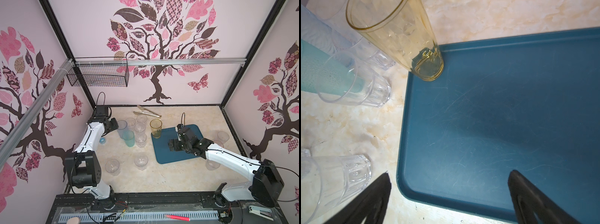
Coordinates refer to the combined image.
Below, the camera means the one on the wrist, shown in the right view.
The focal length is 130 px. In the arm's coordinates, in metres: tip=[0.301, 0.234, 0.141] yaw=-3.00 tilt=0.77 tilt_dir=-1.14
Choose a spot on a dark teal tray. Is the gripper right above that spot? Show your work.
Dark teal tray: pixel (508, 116)
Spot straight below the gripper: (467, 158)
Gap right in the image ≈ 0.068 m
Gap up in the image ≈ 0.062 m
Image right, in the arm's axes = (cos(yaw), sin(yaw)) = (cos(-3.00), sin(-3.00)) = (-0.990, -0.141)
Image up, in the arm's axes = (-sin(yaw), cos(yaw)) = (0.141, -0.990)
Move = gap right * image right + gap up * image up = 0.068 * (-0.990, -0.141) + 0.062 * (0.141, -0.990) = (-0.059, -0.071) m
Target = tip + move = (0.301, 0.234) + (-0.059, -0.071) = (0.242, 0.163) m
Distance to move = sqrt((-0.059)^2 + (-0.071)^2) = 0.092 m
Lined up (within 0.02 m)? 0.092 >= 0.02, so no
